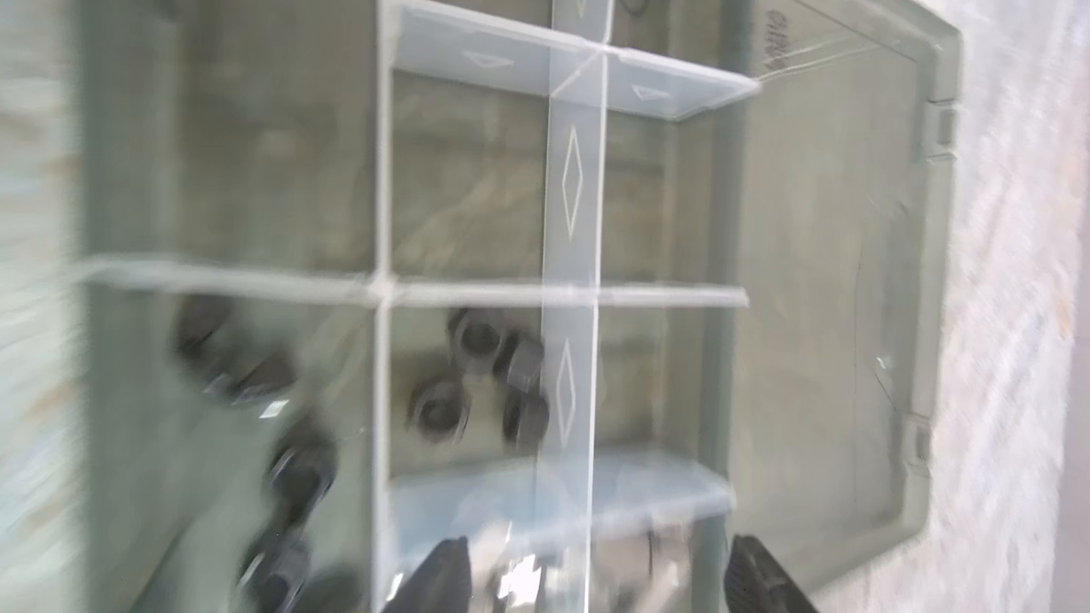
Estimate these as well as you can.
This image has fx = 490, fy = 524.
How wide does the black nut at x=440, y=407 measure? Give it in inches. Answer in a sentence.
The span of the black nut at x=440, y=407 from edge to edge is 0.9 in.
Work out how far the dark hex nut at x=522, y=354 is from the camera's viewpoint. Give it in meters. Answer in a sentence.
The depth of the dark hex nut at x=522, y=354 is 0.203 m.
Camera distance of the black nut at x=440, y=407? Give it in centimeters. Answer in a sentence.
From the viewpoint of this photo, the black nut at x=440, y=407 is 19.6 cm away.
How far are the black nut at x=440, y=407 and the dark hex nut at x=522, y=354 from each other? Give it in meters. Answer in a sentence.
The real-world distance between the black nut at x=440, y=407 and the dark hex nut at x=522, y=354 is approximately 0.037 m.
